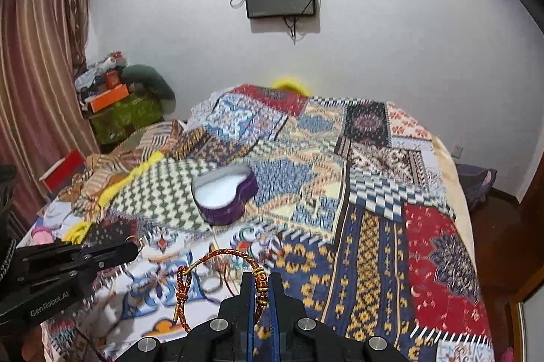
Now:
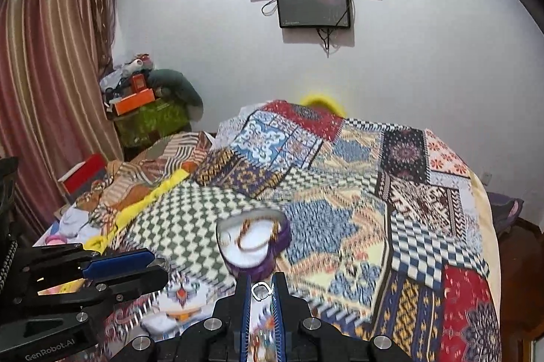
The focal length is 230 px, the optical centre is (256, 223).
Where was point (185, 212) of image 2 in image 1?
[163, 180]
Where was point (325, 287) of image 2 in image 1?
[288, 217]
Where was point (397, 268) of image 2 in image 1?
[354, 201]
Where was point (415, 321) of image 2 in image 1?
[378, 245]
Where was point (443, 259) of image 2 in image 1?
[402, 198]
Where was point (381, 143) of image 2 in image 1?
[344, 116]
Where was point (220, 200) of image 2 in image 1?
[194, 168]
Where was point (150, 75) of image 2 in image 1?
[124, 72]
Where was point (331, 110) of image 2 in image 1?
[298, 92]
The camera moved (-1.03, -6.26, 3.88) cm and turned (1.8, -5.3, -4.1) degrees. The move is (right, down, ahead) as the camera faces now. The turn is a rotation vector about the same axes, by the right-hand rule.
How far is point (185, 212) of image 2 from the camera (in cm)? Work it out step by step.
Same point in image 1: (163, 180)
Lens distortion: too large to triangulate
Depth by eye ≈ 38.7 cm
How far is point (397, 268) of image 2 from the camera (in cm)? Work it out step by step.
Same point in image 1: (354, 201)
Lens distortion: too large to triangulate
Depth by eye ≈ 23.1 cm
